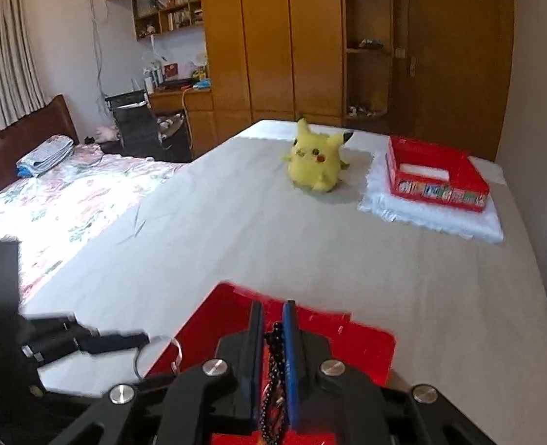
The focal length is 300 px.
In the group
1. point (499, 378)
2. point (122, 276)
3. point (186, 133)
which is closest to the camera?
point (499, 378)

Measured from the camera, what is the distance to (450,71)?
76.04 inches

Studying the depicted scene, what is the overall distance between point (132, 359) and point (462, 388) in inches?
18.54

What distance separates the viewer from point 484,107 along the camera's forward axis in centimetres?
194.5

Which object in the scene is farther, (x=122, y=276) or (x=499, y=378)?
(x=122, y=276)

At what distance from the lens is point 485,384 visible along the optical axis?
11.58 inches

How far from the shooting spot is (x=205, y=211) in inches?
26.53

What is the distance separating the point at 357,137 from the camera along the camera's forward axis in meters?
1.03

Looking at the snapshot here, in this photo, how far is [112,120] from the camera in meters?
2.71

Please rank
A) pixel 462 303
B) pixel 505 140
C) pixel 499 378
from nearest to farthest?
pixel 499 378 → pixel 462 303 → pixel 505 140

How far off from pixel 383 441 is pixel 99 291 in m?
0.57

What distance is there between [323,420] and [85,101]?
319.1 cm

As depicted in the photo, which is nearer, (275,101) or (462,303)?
(462,303)

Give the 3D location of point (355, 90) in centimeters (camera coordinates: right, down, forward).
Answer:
(63.8, -103.1, 211.7)

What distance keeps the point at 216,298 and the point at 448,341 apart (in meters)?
0.35

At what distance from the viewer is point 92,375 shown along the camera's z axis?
34.4 cm

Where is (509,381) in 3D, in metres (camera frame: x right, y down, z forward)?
(0.345, 0.225, 0.286)

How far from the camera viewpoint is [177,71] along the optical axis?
2.97m

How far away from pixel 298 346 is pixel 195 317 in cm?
31.3

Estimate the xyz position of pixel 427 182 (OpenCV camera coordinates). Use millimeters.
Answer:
(345, -92, 607)

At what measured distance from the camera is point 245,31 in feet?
6.31

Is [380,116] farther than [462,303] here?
Yes

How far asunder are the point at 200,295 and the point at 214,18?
2.29 metres
